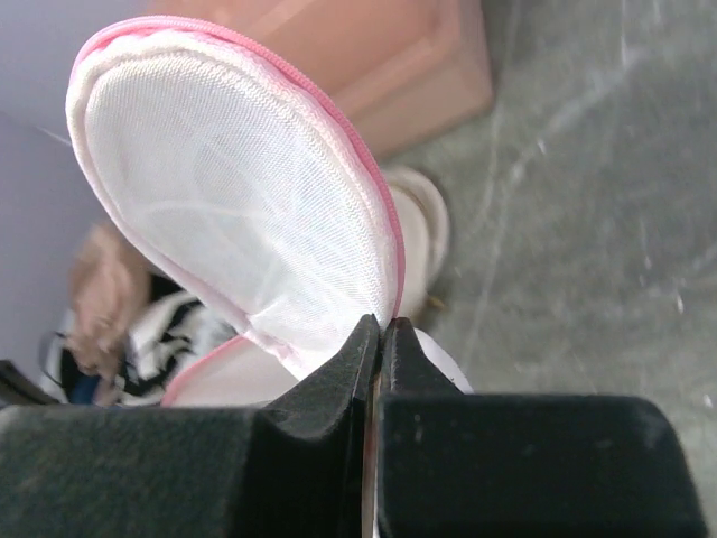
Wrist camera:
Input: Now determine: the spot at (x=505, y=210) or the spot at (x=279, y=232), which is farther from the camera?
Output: spot at (x=505, y=210)
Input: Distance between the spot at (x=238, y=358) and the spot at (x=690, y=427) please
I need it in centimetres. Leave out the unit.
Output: 28.9
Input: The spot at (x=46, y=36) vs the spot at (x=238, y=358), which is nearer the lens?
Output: spot at (x=238, y=358)
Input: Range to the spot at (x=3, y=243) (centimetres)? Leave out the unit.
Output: 80.4
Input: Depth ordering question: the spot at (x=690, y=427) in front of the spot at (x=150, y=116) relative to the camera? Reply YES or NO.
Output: NO
